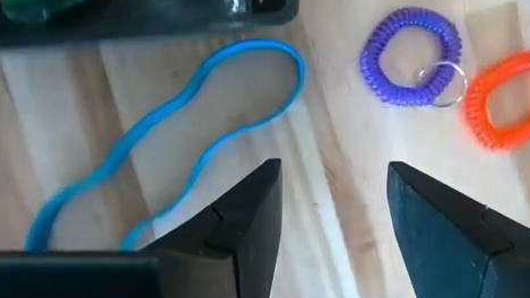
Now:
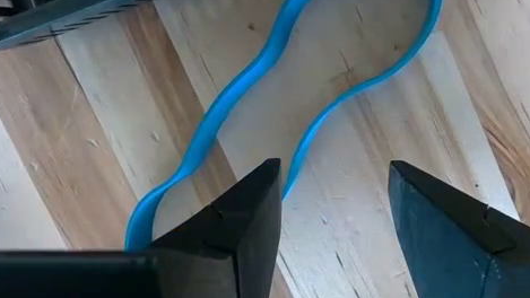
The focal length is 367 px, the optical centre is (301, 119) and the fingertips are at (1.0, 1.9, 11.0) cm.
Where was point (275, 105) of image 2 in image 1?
[183, 131]
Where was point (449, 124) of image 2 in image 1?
[302, 161]
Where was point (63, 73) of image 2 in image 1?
out of view
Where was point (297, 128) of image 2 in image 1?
[197, 149]
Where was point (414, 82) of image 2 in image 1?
[282, 131]
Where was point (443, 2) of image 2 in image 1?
[305, 80]
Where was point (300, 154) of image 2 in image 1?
[196, 168]
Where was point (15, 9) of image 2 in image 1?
out of view
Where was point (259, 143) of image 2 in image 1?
[164, 159]
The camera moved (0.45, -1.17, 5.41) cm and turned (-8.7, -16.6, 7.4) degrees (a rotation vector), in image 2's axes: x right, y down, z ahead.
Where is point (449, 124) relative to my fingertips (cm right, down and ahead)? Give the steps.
Match in image 1: (302, 161)
Lens distortion: small
With the camera's turn undone = (302, 161) rotated by (8.7, 16.6, -7.4) degrees = (413, 98)
Parallax in x = 413 - 449 = -36 px
Pixels from centre = 413 - 301 = 112 px
Depth = (focal length · move right - pixels from centre · move ahead) / parallax = (367 · 0.45 - 112 · 5.41) / (-36) = (165.15 - 605.92) / (-36) = -440.77 / (-36) = 12.2 cm
Right of the camera = (x - centre x) · depth / focal length = (449 - 301) · 12.2 / 367 = 4.9 cm
Down from the camera = (y - centre y) · depth / focal length = (124 - 119) · 12.2 / 367 = 0.2 cm
From the fingertips = (right, down, depth) - fingertips = (4.9, 0.2, 12.2) - (1.0, 1.9, 11.0) = (3.9, -1.7, 1.2) cm
Between the fingers? no
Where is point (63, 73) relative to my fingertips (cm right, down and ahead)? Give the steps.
Match in image 1: out of view, so can't triangulate
Depth ≈ 14.7 cm
Right of the camera = (x - centre x) · depth / focal length = (63 - 301) · 14.7 / 367 = -9.5 cm
Down from the camera = (y - centre y) · depth / focal length = (73 - 119) · 14.7 / 367 = -1.8 cm
From the fingertips = (right, down, depth) - fingertips = (-9.5, -1.8, 14.7) - (1.0, 1.9, 11.0) = (-10.5, -3.7, 3.7) cm
Between the fingers? no
